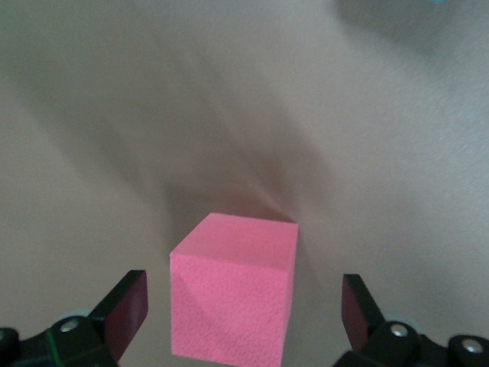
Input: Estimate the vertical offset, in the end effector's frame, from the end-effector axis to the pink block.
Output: up by 1.8 centimeters
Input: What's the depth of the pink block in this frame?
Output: 14.6 centimeters
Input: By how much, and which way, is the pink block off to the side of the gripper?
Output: left by 0.5 centimeters
